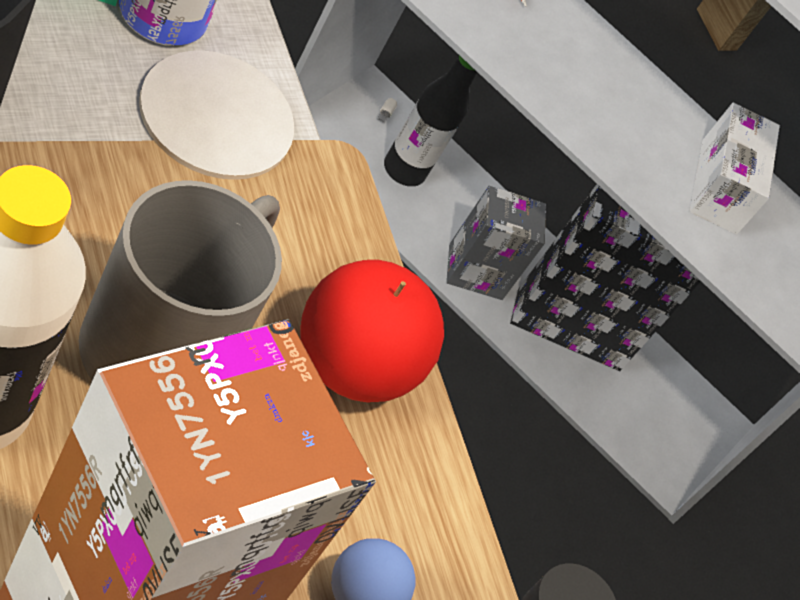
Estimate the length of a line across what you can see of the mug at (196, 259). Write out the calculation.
Physical size ≈ 9.0 cm
Edge pixels: (94, 293), (275, 234)
Size in pixels = sqrt((275 - 94)^2 + (293 - 234)^2) = 190 px
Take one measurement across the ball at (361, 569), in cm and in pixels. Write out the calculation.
Physical size ≈ 3.7 cm
Edge pixels: (333, 569), (413, 569)
Size in pixels = 413 - 333 = 80 px
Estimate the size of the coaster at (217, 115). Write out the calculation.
Physical size ≈ 8.8 cm
Edge pixels: (145, 79), (287, 150)
Size in pixels = sqrt((287 - 145)^2 + (150 - 79)^2) = 159 px
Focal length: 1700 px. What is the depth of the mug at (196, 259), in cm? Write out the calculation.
Distance = focal length * physical size / size in pixels = 1700 * 9.0 / 190 = 80.5 cm
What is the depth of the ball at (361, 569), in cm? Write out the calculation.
Distance = focal length * physical size / size in pixels = 1700 * 3.7 / 80 = 78.6 cm
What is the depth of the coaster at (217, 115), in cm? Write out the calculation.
Distance = focal length * physical size / size in pixels = 1700 * 8.8 / 159 = 94.1 cm
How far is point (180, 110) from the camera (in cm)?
94.2
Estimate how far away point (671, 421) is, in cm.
212.6
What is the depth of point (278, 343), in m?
0.62
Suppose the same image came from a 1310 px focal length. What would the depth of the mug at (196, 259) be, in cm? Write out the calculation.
Distance = focal length * physical size / size in pixels = 1310 * 9.0 / 190 = 62.1 cm
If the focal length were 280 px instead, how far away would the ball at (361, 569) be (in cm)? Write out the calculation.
Distance = focal length * physical size / size in pixels = 280 * 3.7 / 80 = 12.9 cm
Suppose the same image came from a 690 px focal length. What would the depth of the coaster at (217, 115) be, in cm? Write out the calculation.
Distance = focal length * physical size / size in pixels = 690 * 8.8 / 159 = 38.2 cm
